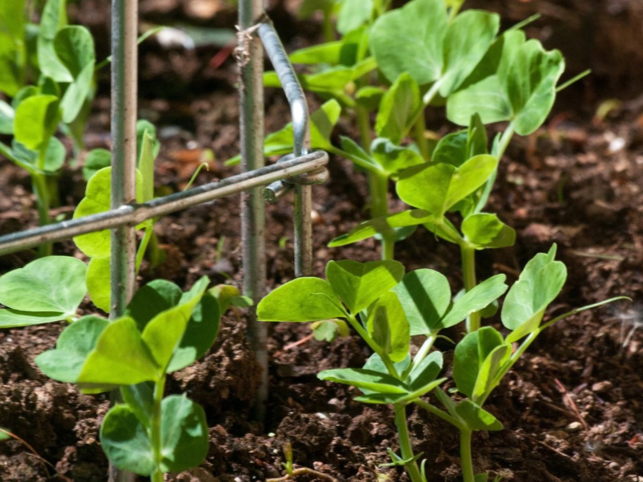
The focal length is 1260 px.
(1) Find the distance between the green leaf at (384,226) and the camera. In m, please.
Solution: Roughly 0.409 m from the viewpoint.
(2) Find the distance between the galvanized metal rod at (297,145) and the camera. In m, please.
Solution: Roughly 0.384 m from the viewpoint.
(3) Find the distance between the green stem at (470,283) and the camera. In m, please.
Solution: Roughly 0.428 m from the viewpoint.
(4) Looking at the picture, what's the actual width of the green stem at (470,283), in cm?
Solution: It measures about 0.4 cm.
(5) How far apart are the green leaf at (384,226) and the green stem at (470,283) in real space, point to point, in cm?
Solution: Around 4.0 cm, point to point.
